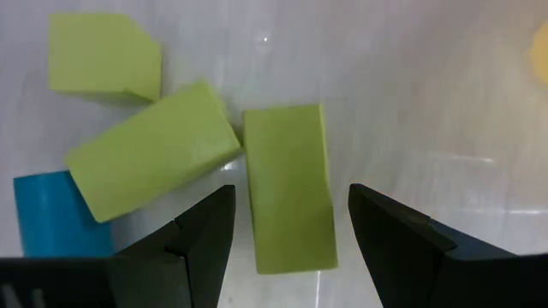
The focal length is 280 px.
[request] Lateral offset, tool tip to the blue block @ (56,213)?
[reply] left by 9.3 cm
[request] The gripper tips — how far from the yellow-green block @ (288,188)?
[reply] 0.8 cm
